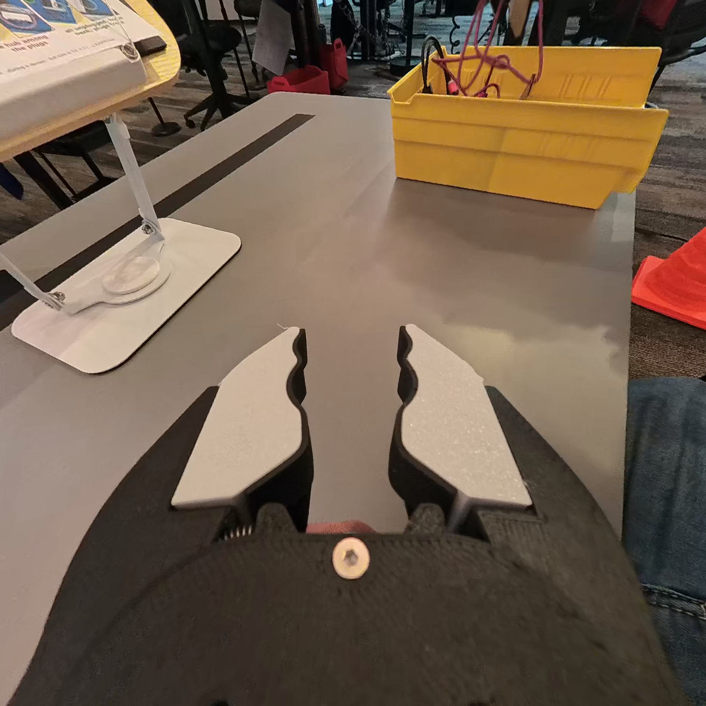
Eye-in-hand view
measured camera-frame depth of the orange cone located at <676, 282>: 1049 mm.
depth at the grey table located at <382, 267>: 335 mm.
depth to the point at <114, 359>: 284 mm.
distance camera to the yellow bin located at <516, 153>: 345 mm.
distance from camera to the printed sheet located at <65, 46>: 219 mm.
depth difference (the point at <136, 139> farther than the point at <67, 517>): 2303 mm.
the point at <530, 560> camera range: 52 mm.
